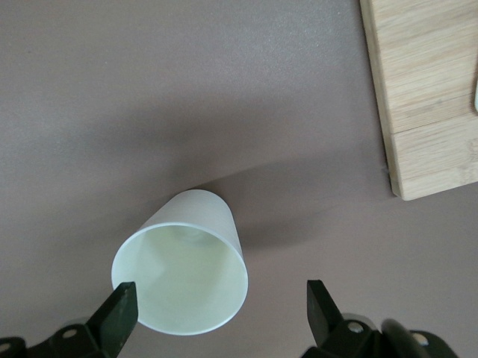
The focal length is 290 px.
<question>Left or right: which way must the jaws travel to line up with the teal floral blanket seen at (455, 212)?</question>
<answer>I don't see any teal floral blanket in this image.</answer>
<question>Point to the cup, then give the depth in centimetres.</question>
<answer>(182, 272), 21 centimetres</answer>
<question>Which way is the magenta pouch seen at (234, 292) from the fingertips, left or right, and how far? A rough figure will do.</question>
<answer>I don't see the magenta pouch anywhere in the frame.</answer>
